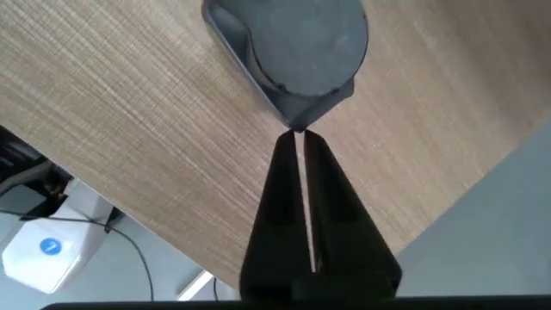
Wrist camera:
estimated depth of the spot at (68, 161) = 19.7 centimeters
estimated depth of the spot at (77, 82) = 18.4 centimeters
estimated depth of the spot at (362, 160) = 23.9 centimeters
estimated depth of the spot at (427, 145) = 24.6 centimeters
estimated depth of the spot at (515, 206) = 123.6 centimeters
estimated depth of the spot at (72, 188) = 76.5 centimeters
